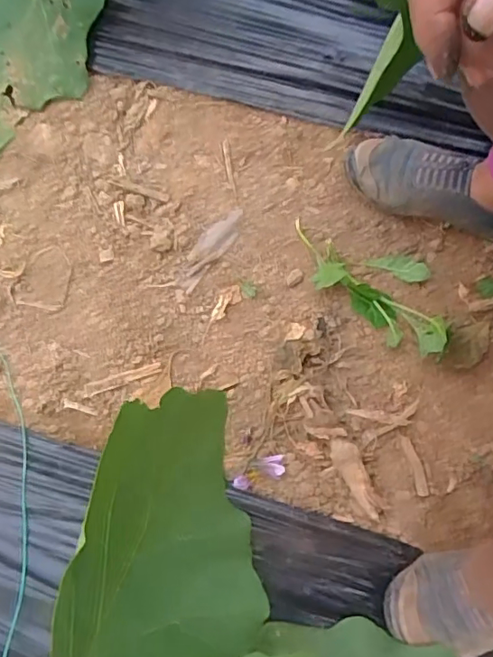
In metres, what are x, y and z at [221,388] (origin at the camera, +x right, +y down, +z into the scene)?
(-0.028, 0.068, 0.613)

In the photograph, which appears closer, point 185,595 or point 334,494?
point 185,595

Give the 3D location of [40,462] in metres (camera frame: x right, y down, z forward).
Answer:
(-0.209, 0.136, 0.539)

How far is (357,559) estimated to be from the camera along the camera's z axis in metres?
0.535

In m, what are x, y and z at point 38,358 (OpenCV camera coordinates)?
(-0.235, 0.034, 0.609)

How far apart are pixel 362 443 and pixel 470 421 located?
126 millimetres

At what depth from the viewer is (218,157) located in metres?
0.696

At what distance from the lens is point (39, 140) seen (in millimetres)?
675

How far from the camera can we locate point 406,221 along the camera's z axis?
68.2 cm

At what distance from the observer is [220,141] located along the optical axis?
709 millimetres

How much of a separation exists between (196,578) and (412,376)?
33.3 centimetres

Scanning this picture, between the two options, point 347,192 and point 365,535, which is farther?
point 347,192

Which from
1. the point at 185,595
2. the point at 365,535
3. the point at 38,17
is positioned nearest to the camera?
the point at 185,595

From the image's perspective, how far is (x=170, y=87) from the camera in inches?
27.78

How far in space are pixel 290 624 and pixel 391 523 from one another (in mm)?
150

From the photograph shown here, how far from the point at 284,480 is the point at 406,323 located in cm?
23.2

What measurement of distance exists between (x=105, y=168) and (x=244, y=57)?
0.220m

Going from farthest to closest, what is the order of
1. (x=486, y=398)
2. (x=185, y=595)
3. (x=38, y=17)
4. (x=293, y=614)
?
1. (x=38, y=17)
2. (x=486, y=398)
3. (x=293, y=614)
4. (x=185, y=595)

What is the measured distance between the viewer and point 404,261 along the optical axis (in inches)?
26.26

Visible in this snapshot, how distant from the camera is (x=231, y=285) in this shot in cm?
65.4

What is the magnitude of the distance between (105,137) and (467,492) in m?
0.594

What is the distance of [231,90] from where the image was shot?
0.708 m

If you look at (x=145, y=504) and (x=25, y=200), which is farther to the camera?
(x=25, y=200)
